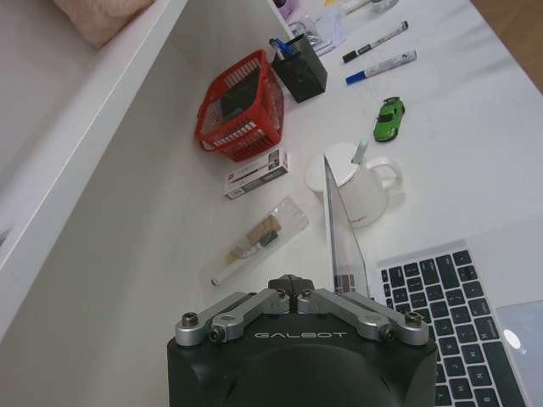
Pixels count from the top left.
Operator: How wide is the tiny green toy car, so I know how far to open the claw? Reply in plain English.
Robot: The width across the tiny green toy car works out to 3.7 cm.
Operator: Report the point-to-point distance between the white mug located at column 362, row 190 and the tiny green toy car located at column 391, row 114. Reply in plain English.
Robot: The straight-line distance between the white mug located at column 362, row 190 and the tiny green toy car located at column 391, row 114 is 19.0 cm.
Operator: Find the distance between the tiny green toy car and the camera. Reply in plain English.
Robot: Relative to the camera, the tiny green toy car sits at a depth of 54.3 cm.
